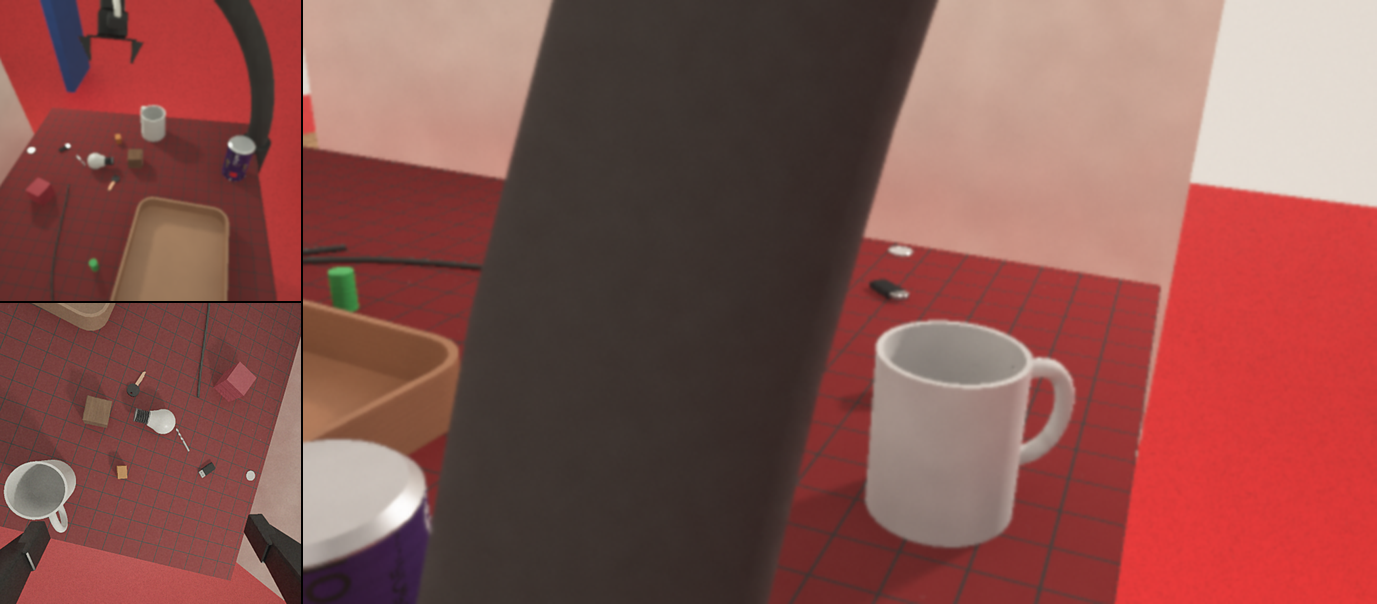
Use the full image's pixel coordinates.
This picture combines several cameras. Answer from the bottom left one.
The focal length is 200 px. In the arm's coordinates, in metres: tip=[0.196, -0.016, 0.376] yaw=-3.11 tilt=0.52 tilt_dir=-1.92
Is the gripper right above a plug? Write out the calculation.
Plug: at (207, 470)
Going straight down, the gripper lands at: (114, 474)
Offset right in the picture ≈ 0.186 m
Offset up in the picture ≈ 0.000 m
Picture right, in the arm's axes = (cos(yaw), sin(yaw)) = (cos(-3.11), sin(-3.11)) = (-1.000, -0.032)
Picture up, in the arm's axes = (-sin(yaw), cos(yaw)) = (0.032, -1.000)
Move = offset right · picture right + offset up · picture up = 0.186 · (-1.000, -0.032) + 0.000 · (0.032, -1.000) = (-0.186, -0.006) m
Goal = tip + move = (0.196, -0.016) + (-0.186, -0.006) = (0.010, -0.022) m
Distance to move = √((-0.186)² + (-0.006)²) = 0.186 m
Lined up (within 0.02 m)? 0.186 ≥ 0.02, so no
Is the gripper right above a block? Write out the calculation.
Block: at (121, 472)
Going straight down, the gripper lands at: (114, 474)
Offset right in the picture ≈ 0.012 m
Offset up in the picture ≈ 0.006 m
Picture right, in the arm's axes = (cos(yaw), sin(yaw)) = (cos(-3.11), sin(-3.11)) = (-1.000, -0.032)
Picture up, in the arm's axes = (-sin(yaw), cos(yaw)) = (0.032, -1.000)
Move = offset right · picture right + offset up · picture up = 0.012 · (-1.000, -0.032) + 0.006 · (0.032, -1.000) = (-0.012, -0.006) m
Goal = tip + move = (0.196, -0.016) + (-0.012, -0.006) = (0.184, -0.022) m
Distance to move = √((-0.012)² + (-0.006)²) = 0.013 m
Lined up (within 0.02 m)? 0.013 < 0.02, so yes
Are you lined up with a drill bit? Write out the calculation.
Drill bit: at (183, 440)
Going straight down, the gripper lands at: (114, 474)
Offset right in the picture ≈ 0.138 m
Offset up in the picture ≈ 0.062 m
Picture right, in the arm's axes = (cos(yaw), sin(yaw)) = (cos(-3.11), sin(-3.11)) = (-1.000, -0.032)
Picture up, in the arm's axes = (-sin(yaw), cos(yaw)) = (0.032, -1.000)
Move = offset right · picture right + offset up · picture up = 0.138 · (-1.000, -0.032) + 0.062 · (0.032, -1.000) = (-0.136, -0.066) m
Goal = tip + move = (0.196, -0.016) + (-0.136, -0.066) = (0.060, -0.082) m
Distance to move = √((-0.136)² + (-0.066)²) = 0.151 m
Lined up (within 0.02 m)? 0.151 ≥ 0.02, so no
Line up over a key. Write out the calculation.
Key: at (135, 387)
Going straight down, the gripper lands at: (114, 474)
Offset right in the picture ≈ 0.042 m
Offset up in the picture ≈ 0.164 m
Picture right, in the arm's axes = (cos(yaw), sin(yaw)) = (cos(-3.11), sin(-3.11)) = (-1.000, -0.032)
Picture up, in the arm's axes = (-sin(yaw), cos(yaw)) = (0.032, -1.000)
Move = offset right · picture right + offset up · picture up = 0.042 · (-1.000, -0.032) + 0.164 · (0.032, -1.000) = (-0.037, -0.165) m
Goal = tip + move = (0.196, -0.016) + (-0.037, -0.165) = (0.159, -0.181) m
Distance to move = √((-0.037)² + (-0.165)²) = 0.169 m
Lined up already (within 0.02 m)? 0.169 ≥ 0.02, so no
